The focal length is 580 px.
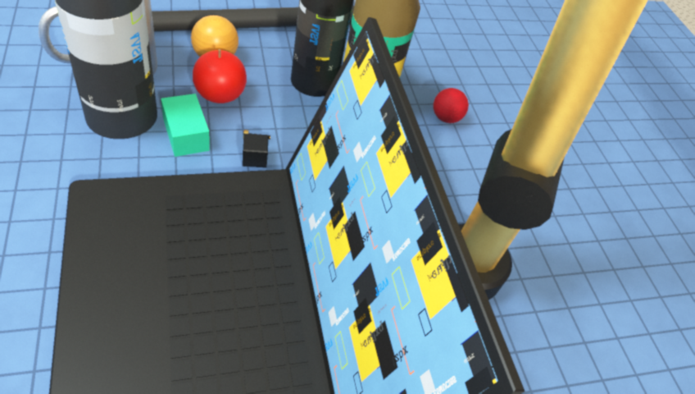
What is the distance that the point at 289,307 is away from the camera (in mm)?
514

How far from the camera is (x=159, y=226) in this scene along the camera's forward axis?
545 millimetres

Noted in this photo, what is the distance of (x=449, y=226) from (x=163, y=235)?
29.8 cm

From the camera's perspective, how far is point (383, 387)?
0.403m

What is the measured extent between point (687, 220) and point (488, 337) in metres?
0.496

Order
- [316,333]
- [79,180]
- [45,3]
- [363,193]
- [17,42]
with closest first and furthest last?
[363,193], [316,333], [79,180], [17,42], [45,3]

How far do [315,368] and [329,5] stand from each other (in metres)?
0.372

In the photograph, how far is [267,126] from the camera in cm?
66.8

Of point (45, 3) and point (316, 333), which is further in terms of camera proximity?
point (45, 3)

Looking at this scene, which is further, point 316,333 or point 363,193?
point 316,333

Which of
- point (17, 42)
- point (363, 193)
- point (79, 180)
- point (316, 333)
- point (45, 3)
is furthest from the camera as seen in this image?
point (45, 3)

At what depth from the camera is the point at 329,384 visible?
0.476 meters

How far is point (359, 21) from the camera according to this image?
2.005 feet

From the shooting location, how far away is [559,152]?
42.1 cm

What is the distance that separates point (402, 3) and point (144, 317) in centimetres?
38.9

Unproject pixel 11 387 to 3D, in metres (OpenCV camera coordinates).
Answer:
(-0.260, 0.147, 0.446)

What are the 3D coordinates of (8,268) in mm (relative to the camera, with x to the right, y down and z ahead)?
(-298, 63, 506)

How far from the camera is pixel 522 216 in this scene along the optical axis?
459mm

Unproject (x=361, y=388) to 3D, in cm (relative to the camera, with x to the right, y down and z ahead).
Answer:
(1.0, 14.3, 42.9)

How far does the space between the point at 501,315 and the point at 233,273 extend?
0.260 meters

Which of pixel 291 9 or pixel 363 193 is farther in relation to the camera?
pixel 291 9

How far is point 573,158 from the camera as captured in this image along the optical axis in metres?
0.723

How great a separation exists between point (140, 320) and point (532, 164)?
1.122 ft
